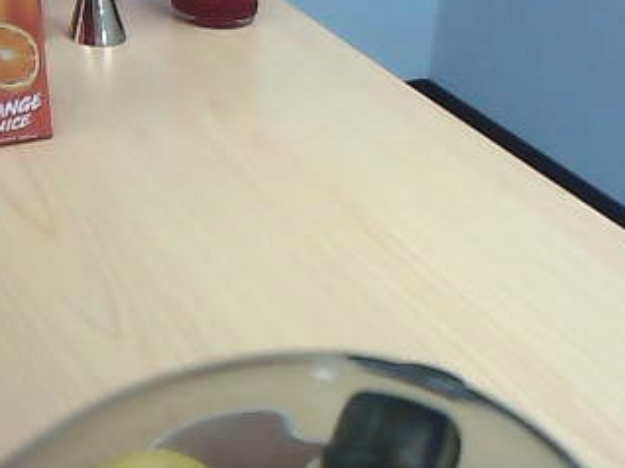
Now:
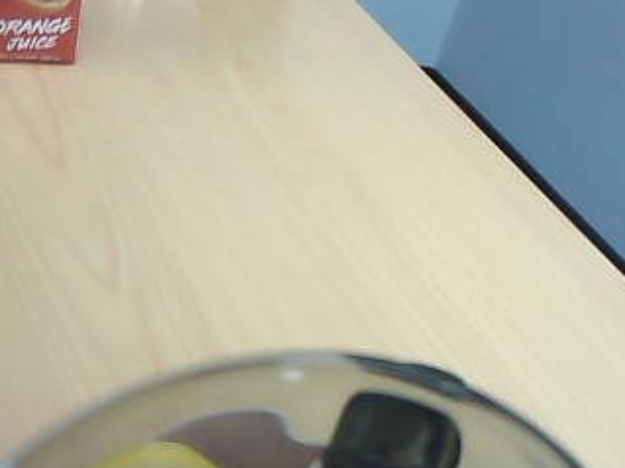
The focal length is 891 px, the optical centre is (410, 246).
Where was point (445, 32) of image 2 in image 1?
[431, 44]
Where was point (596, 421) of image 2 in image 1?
[614, 374]
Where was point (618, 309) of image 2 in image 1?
[622, 264]
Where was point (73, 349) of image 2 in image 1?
[86, 399]
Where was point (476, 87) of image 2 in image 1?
[472, 89]
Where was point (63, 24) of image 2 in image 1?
[34, 101]
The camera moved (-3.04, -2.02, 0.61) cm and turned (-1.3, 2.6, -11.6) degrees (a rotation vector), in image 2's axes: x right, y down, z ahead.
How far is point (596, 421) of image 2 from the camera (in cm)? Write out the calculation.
Same point in image 1: (614, 374)
Lens distortion: small
Without the rotation = (614, 374) rotated by (1.3, -2.6, 11.6) degrees = (544, 386)
Parallax in x = 544 - 596 = -52 px
Pixels from centre = 544 - 410 = 134 px
Depth = (focal length * move right - pixels from centre * move ahead) / parallax = (891 * (-3.04) - 134 * 0.61) / (-52) = (-2708.64 - 81.74) / (-52) = -2790.38 / (-52) = 53.7 cm
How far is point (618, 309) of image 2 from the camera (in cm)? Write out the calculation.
Same point in image 1: (622, 264)
Lens distortion: small
Without the rotation = (622, 264) rotated by (1.3, -2.6, 11.6) degrees = (574, 282)
Parallax in x = 574 - 618 = -44 px
Pixels from centre = 574 - 410 = 164 px
Depth = (focal length * move right - pixels from centre * move ahead) / parallax = (891 * (-3.04) - 164 * 0.61) / (-44) = (-2708.64 - 100.04) / (-44) = -2808.68 / (-44) = 63.8 cm
